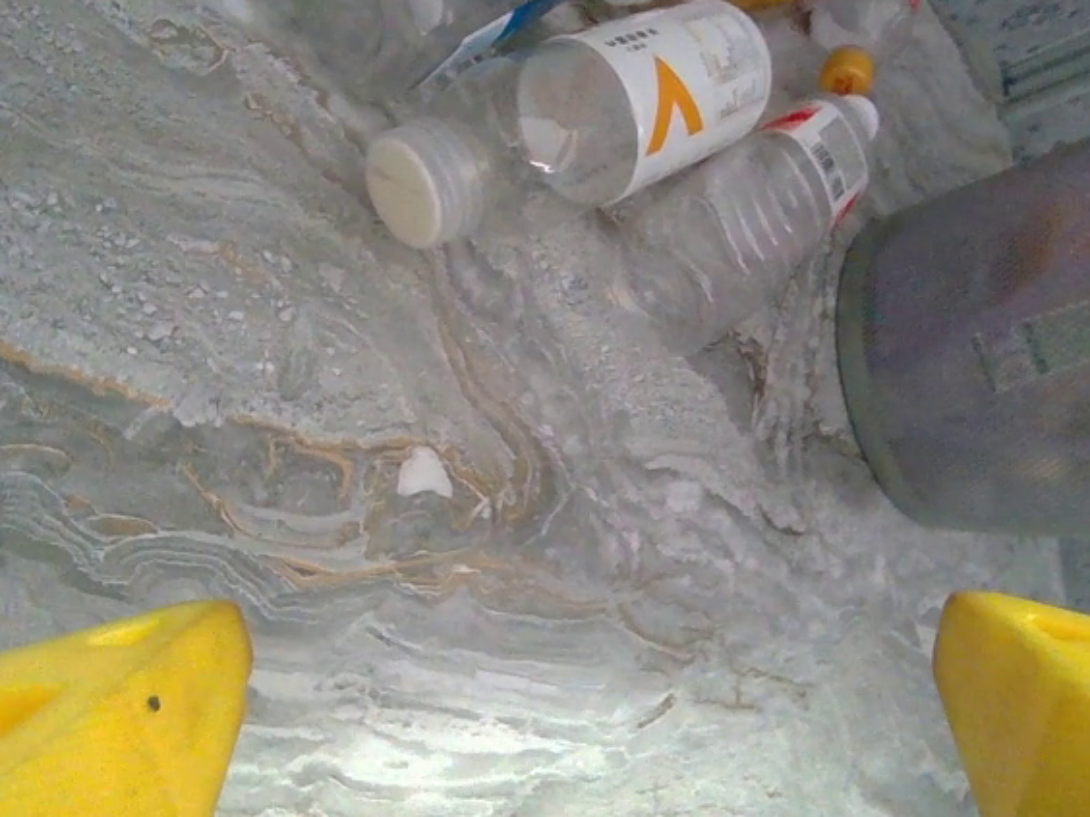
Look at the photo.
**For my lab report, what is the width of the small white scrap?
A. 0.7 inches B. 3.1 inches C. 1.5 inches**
A.

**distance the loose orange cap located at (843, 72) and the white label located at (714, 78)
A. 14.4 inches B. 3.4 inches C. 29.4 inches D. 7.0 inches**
D.

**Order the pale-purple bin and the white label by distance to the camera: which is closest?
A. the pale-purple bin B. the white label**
B.

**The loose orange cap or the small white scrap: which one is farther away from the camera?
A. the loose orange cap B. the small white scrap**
A.

